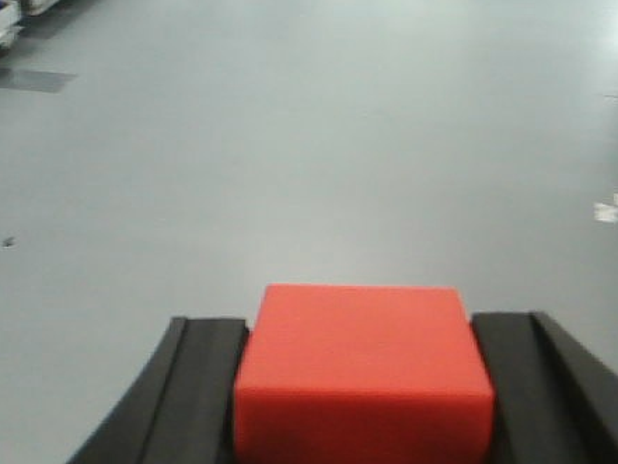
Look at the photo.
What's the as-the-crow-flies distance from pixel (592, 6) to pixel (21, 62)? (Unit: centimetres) 208.7 centimetres
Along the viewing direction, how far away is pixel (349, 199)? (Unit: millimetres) 1760 millimetres
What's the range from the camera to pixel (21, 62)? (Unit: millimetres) 2564 millimetres
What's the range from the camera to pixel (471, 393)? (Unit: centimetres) 9.5 centimetres
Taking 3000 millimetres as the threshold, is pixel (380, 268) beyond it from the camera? no
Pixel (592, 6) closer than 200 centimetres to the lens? no
